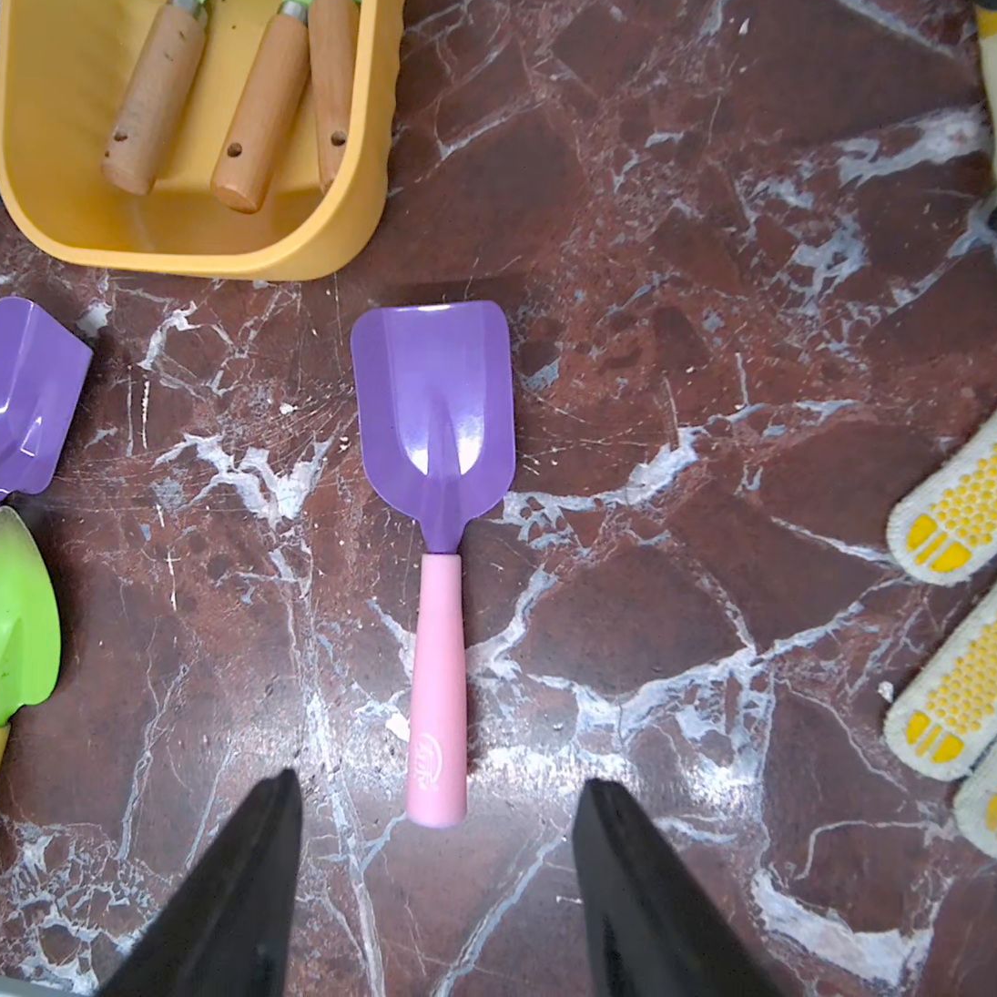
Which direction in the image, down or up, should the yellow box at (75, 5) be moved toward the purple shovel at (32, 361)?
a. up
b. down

b.

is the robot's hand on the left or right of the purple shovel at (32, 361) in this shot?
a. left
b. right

b.

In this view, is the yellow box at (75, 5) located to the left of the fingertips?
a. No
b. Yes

b.

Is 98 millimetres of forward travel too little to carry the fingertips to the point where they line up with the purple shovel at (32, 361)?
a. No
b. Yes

b.

